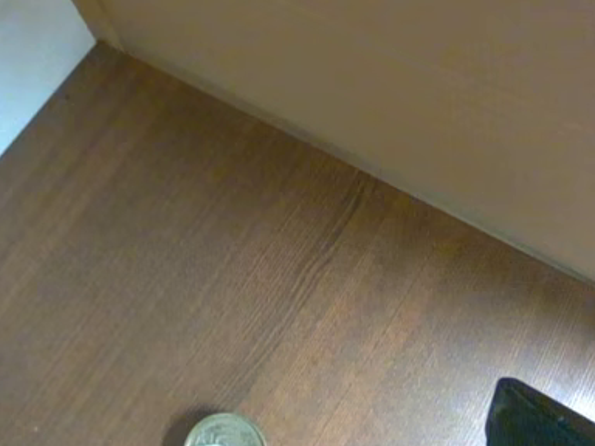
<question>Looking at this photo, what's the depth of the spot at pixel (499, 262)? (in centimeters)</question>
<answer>53.1 cm</answer>
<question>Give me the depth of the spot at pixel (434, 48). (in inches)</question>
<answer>14.7 in</answer>
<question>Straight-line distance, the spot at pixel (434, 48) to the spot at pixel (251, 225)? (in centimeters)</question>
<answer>26.4 cm</answer>
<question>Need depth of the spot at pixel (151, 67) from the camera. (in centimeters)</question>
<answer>63.4 cm</answer>
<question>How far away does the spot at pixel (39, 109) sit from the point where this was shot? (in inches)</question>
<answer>24.3 in</answer>
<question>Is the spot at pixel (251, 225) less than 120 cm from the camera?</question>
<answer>yes</answer>
